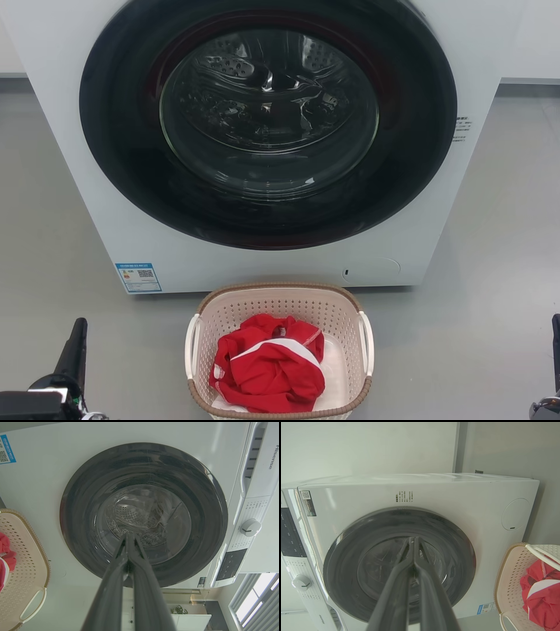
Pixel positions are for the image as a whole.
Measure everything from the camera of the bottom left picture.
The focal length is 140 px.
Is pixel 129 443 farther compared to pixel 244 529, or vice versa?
pixel 244 529

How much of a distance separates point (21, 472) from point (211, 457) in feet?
1.708

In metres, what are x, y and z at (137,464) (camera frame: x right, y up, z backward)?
(-0.004, 0.154, -0.358)

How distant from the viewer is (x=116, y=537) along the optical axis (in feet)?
1.728

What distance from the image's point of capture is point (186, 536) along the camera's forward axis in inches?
18.10

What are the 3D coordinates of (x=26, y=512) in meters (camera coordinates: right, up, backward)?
(-0.386, 0.048, -0.446)

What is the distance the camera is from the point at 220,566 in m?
0.566

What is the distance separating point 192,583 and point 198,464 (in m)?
0.451

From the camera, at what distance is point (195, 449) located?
355mm

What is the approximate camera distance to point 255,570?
57.8cm

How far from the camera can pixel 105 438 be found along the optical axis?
1.143 feet

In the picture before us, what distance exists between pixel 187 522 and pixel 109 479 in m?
0.258

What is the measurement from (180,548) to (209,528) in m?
0.116

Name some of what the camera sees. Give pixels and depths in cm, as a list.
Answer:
- laundry basket (28, 544): 41.3 cm

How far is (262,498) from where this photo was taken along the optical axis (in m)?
0.432

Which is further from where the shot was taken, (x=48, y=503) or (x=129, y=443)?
(x=48, y=503)

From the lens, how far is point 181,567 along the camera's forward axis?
50.5 centimetres
